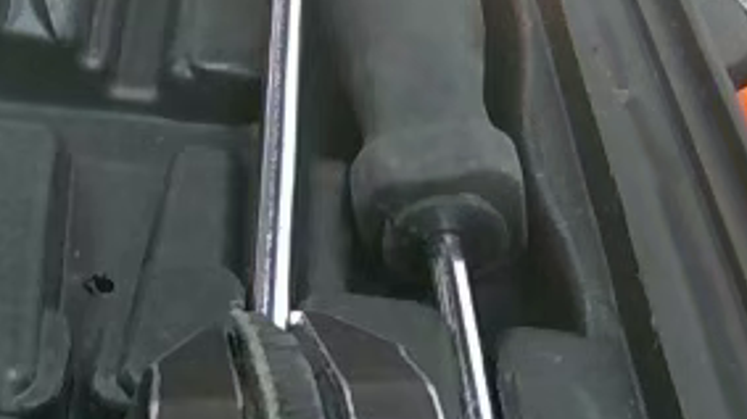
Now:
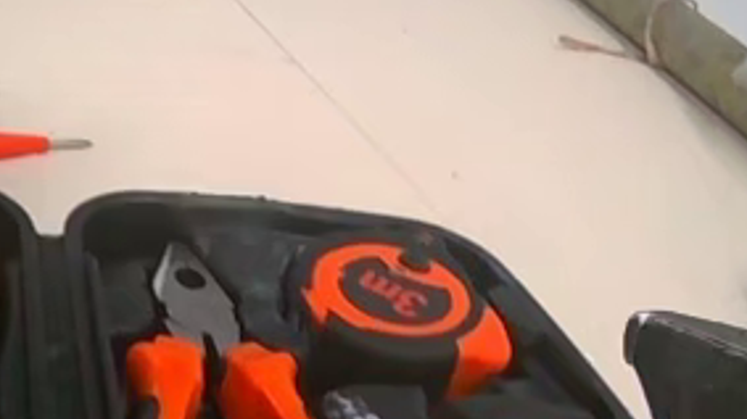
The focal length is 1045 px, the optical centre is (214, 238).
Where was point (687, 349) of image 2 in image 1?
on the gripper
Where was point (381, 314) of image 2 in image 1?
out of view
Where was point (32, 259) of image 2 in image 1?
out of view
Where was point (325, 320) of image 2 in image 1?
out of view
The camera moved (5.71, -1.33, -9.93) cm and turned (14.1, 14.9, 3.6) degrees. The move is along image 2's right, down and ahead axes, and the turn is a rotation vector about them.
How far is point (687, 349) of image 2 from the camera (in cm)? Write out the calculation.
In image 1: it moves with the camera, so can't triangulate
Depth ≈ 9.1 cm
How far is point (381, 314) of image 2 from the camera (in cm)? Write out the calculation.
In image 1: out of view, so can't triangulate
Depth ≈ 29.8 cm
